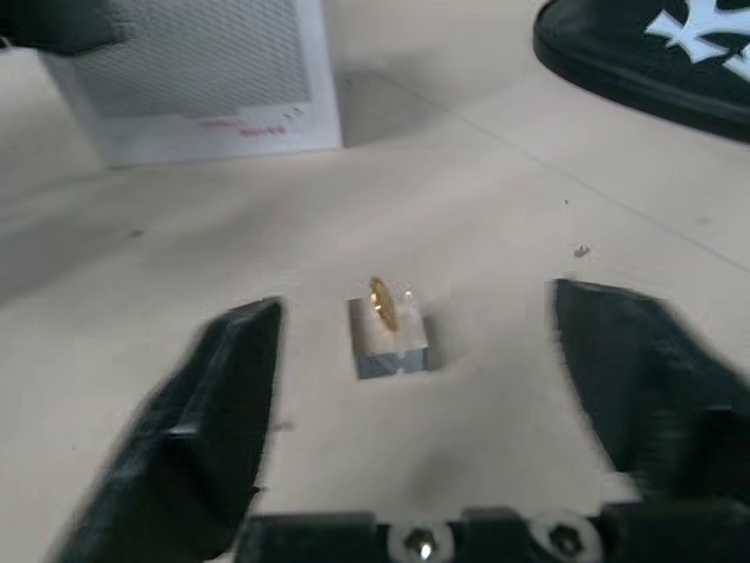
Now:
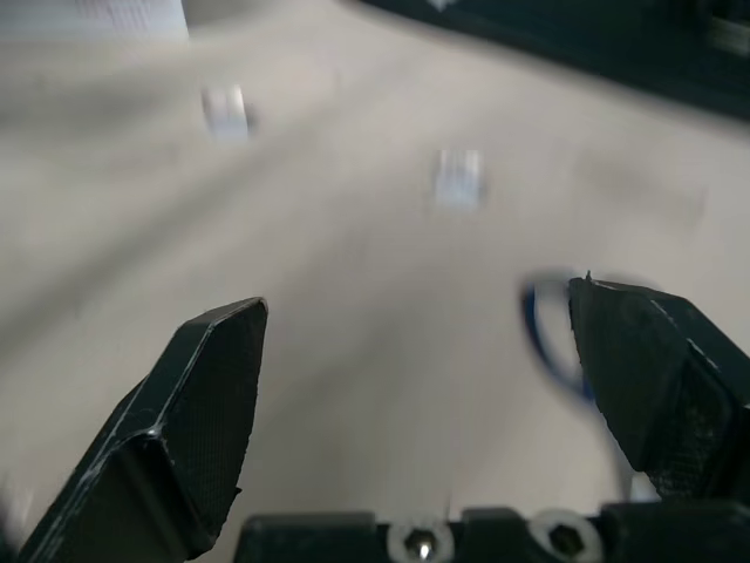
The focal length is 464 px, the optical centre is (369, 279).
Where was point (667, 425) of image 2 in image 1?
on the gripper
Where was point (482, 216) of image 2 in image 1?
out of view
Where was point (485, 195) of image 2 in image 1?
out of view
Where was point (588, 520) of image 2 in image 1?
on the gripper
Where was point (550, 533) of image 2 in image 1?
on the gripper
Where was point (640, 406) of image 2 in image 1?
on the gripper
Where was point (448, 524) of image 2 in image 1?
on the gripper
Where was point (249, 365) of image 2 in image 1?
on the gripper
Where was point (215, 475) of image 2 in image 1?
on the gripper
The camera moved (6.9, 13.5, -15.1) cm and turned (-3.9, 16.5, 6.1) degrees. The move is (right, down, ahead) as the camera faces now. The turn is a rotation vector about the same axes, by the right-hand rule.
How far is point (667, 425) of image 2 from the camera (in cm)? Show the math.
Match in image 1: it moves with the camera, so can't triangulate
Estimated depth ~ 7.0 cm
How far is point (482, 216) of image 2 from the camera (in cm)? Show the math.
Match in image 1: out of view, so can't triangulate
Estimated depth ~ 30.0 cm
